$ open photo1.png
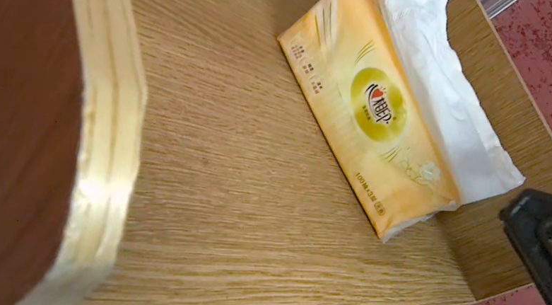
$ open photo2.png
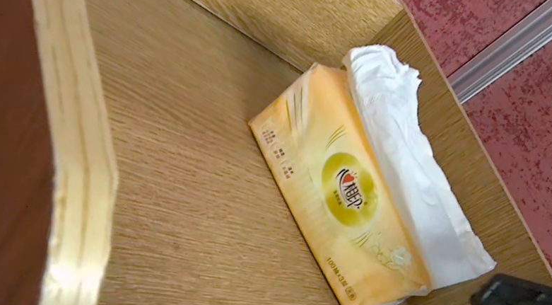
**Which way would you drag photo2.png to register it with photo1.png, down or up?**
up

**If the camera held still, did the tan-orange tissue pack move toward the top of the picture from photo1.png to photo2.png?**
no

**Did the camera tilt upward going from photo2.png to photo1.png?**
no

